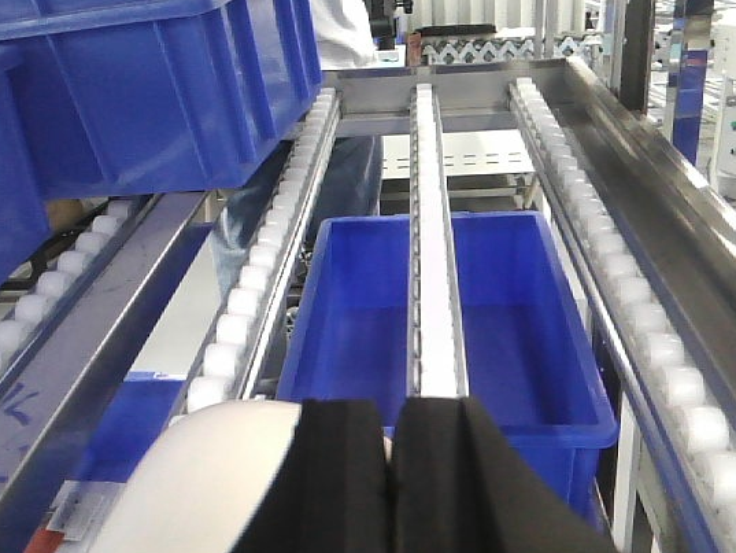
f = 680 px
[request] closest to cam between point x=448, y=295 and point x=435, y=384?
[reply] point x=435, y=384
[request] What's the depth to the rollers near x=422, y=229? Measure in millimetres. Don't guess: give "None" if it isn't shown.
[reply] 611mm
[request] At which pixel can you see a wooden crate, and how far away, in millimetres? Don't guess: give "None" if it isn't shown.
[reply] None
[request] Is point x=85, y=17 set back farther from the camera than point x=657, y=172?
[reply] no
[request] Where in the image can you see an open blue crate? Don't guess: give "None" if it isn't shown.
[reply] x=498, y=327
